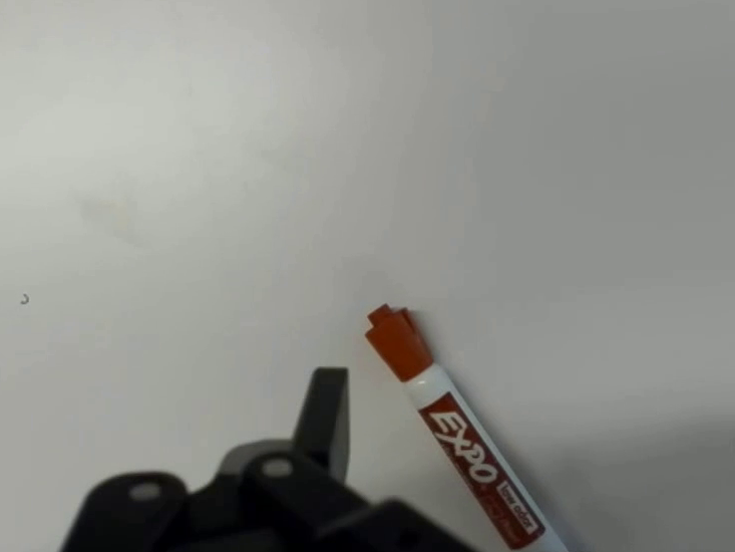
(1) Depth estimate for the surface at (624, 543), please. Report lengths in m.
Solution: Its depth is about 0.283 metres.
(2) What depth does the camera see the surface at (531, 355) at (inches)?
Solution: Estimated at 11.1 inches.
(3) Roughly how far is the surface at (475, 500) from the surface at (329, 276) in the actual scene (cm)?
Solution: I get 10.5 centimetres.
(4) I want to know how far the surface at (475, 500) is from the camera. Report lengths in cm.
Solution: 28.3 centimetres or so.
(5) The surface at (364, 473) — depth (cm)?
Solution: Close to 28.4 centimetres.
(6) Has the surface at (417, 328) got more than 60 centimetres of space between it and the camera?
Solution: No
